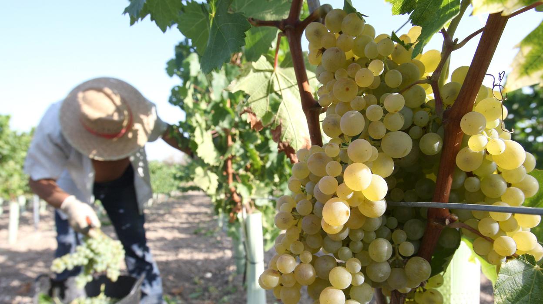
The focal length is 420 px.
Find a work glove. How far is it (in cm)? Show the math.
Position in the image: (80, 214)
Edges: (64, 199), (98, 227)
Size in pixels = √((98 − 64)² + (227 − 199)²) = 44 px
True size ≈ 16.0 cm
Depth = focal length × true size / size in pixels = 420 × 16.0 / 44 = 152.7 cm
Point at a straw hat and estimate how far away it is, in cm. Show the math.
Position in the image: (107, 118)
Edges: (59, 114), (153, 124)
Size in pixels = √((153 − 59)² + (124 − 114)²) = 95 px
True size ≈ 35.1 cm
Depth = focal length × true size / size in pixels = 420 × 35.1 / 95 = 155.2 cm
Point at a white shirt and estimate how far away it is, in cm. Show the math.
Position in the image: (76, 163)
Edges: (28, 150), (148, 173)
Size in pixels = √((148 − 28)² + (173 − 150)²) = 122 px
True size ≈ 47.6 cm
Depth = focal length × true size / size in pixels = 420 × 47.6 / 122 = 163.9 cm
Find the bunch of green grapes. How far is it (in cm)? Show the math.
Position in the image: (93, 258)
Edges: (51, 269), (124, 249)
Size in pixels = √((124 − 51)² + (269 − 249)²) = 76 px
True size ≈ 25.6 cm
Depth = focal length × true size / size in pixels = 420 × 25.6 / 76 = 141.5 cm
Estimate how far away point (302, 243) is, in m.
0.533
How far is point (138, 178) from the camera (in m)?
1.819
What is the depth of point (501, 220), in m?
0.493
